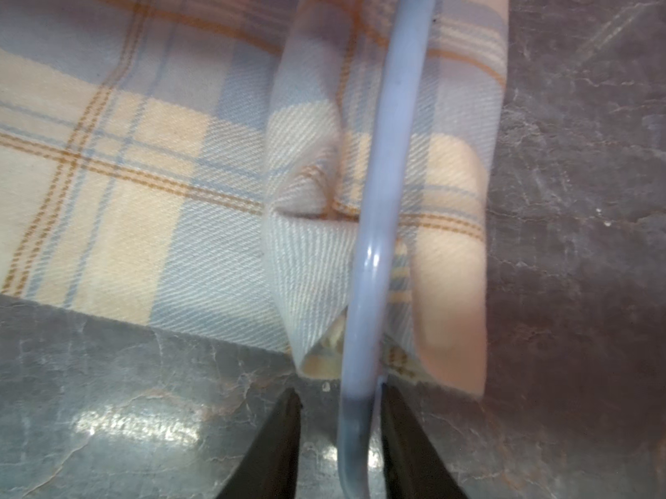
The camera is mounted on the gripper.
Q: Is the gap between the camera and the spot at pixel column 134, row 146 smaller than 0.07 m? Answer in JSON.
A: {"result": false}
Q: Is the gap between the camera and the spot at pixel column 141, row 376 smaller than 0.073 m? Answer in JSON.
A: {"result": false}
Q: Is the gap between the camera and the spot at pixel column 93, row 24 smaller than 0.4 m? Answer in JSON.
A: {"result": true}
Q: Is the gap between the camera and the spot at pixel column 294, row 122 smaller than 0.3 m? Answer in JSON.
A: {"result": true}
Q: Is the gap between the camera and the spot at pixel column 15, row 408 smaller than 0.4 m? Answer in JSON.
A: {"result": true}
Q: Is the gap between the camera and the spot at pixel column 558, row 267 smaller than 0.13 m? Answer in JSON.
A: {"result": false}
